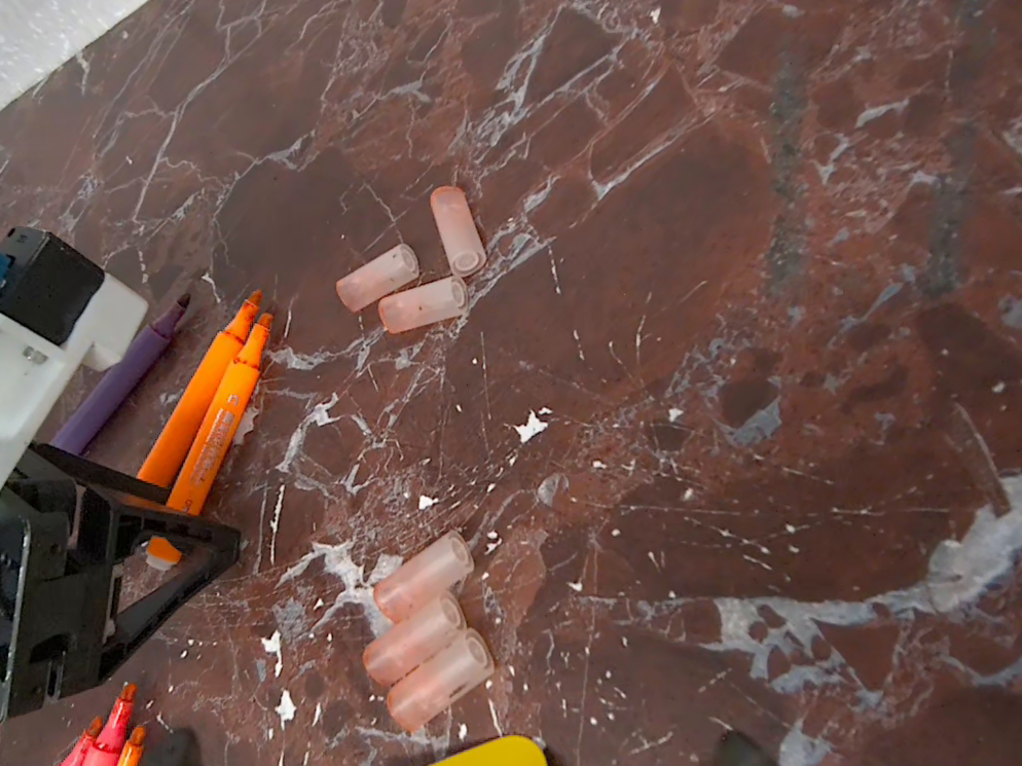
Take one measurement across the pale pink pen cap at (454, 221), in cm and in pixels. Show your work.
True span ≈ 3.9 cm
Opposite edges: (443, 187), (472, 272)
Span in pixels = √((472 − 443)² + (272 − 187)²) = 90 px
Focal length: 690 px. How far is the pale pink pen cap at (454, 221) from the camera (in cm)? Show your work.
Distance from the camera = focal length × true span ÷ span in pixels = 690 × 3.9 ÷ 90 = 29.9 cm
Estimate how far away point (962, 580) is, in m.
0.175
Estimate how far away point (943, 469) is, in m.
0.184
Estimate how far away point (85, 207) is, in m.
0.509
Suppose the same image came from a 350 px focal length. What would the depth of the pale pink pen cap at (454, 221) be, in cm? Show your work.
Distance from the camera = focal length × true span ÷ span in pixels = 350 × 3.9 ÷ 90 = 15.2 cm
